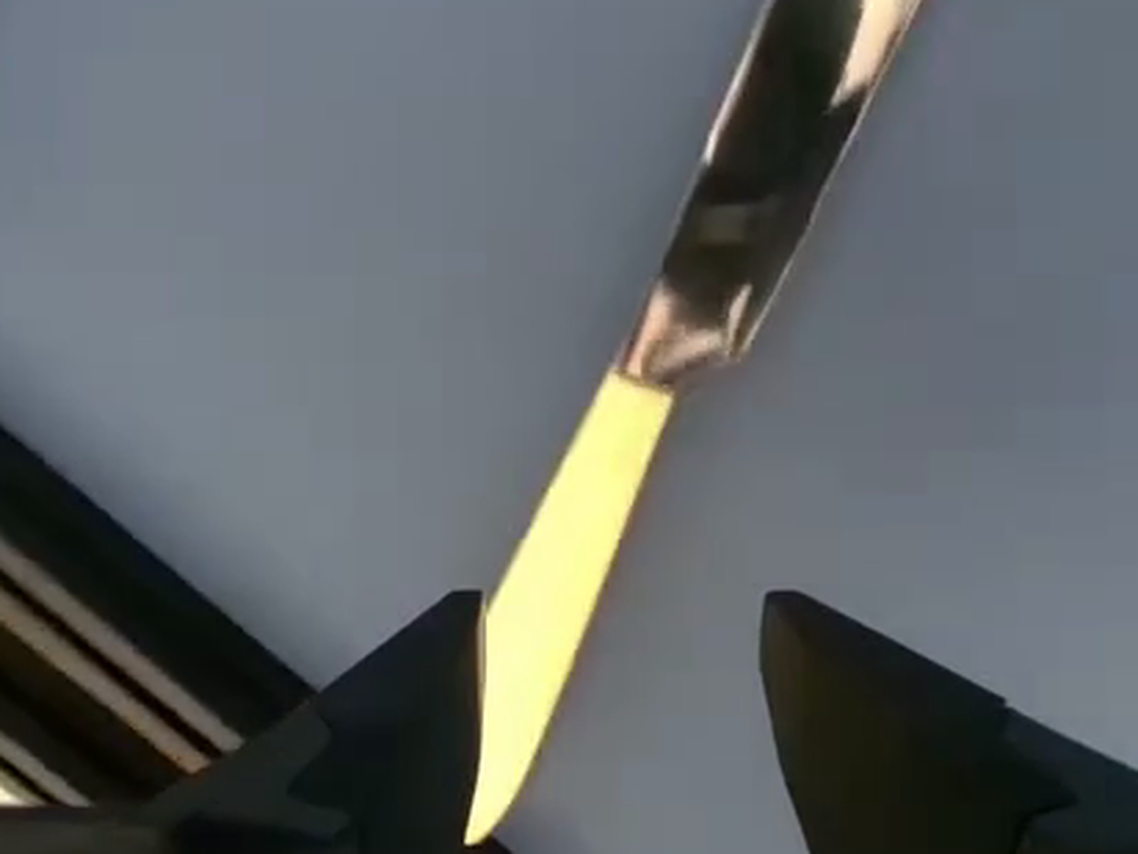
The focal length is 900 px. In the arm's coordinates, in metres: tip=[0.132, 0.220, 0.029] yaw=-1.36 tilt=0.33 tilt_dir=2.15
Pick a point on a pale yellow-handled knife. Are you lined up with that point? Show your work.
Pale yellow-handled knife: at (586, 520)
Going straight down, the gripper lands at: (665, 513)
Gap right in the picture ≈ -0.012 m
Gap up in the picture ≈ -0.002 m
Picture right, in the arm's axes = (cos(yaw), sin(yaw)) = (cos(-1.36), sin(-1.36)) = (0.209, -0.978)
Picture up, in the arm's axes = (-sin(yaw), cos(yaw)) = (0.978, 0.209)
Move = gap right × picture right + gap up × picture up = -0.012 × (0.209, -0.978) + (-0.002) × (0.978, 0.209) = (-0.004, 0.011) m
Goal = tip + move = (0.132, 0.220) + (-0.004, 0.011) = (0.128, 0.231) m
Distance to move = √((-0.004)² + 0.011²) = 0.012 m
Lined up (within 0.02 m)? 0.012 < 0.02, so yes
